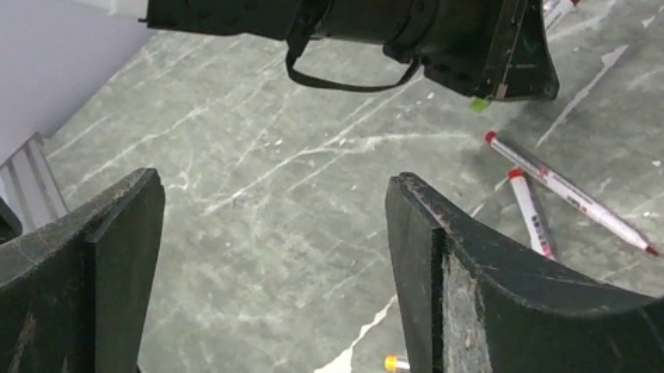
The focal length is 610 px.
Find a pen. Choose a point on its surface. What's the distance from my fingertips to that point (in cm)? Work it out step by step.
Where the fingertips would meet: at (275, 186), depth ≈ 14.9 cm
Pen: at (549, 178), depth ≈ 39.7 cm
Forward = object depth - fingertip depth = 39.7 - 14.9 = 24.8 cm
Right of the fingertips ≈ 17.0 cm
Down from the fingertips ≈ 2.7 cm
Total distance = √(forward² + right² + down²) = √(24.8² + 17.0² + 2.7²) = 30.2 cm
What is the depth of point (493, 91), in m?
0.37
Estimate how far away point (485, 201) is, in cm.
42.0
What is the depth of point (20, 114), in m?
0.77
